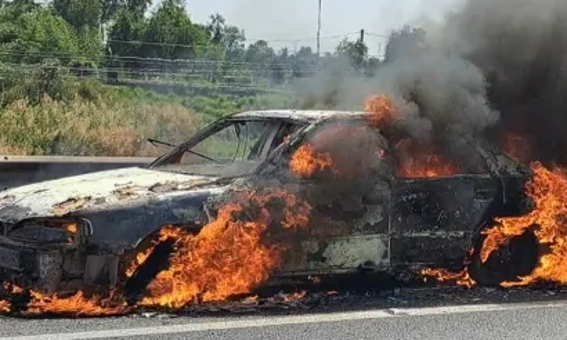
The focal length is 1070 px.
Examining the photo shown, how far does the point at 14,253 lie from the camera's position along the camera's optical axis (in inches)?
270

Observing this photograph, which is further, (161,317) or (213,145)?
(213,145)

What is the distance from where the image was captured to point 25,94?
25112 mm

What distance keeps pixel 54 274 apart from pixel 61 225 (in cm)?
31

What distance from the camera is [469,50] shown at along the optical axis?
8.91 metres

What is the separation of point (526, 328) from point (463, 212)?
1.41m

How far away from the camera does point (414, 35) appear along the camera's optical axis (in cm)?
943

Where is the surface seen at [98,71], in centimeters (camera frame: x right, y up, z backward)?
(-521, 280, -3035)

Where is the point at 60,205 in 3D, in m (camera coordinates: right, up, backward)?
(-1.42, -0.22, -6.88)

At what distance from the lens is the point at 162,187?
7.21 metres

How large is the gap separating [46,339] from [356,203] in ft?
8.01

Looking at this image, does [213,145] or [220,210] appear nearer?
[220,210]

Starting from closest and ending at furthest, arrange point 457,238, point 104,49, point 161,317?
point 161,317
point 457,238
point 104,49

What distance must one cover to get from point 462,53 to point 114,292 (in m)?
3.71

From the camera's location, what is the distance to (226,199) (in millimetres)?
7130

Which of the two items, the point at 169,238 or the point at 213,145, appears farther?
the point at 213,145

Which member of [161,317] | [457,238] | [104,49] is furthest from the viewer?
[104,49]

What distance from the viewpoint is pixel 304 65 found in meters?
12.1

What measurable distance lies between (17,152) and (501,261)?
853 centimetres

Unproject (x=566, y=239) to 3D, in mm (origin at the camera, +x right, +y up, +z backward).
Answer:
(2246, -555, -8439)

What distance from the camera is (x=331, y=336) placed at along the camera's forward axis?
6.44 m

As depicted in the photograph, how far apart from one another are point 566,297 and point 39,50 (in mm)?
29066

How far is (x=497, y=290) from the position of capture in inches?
318
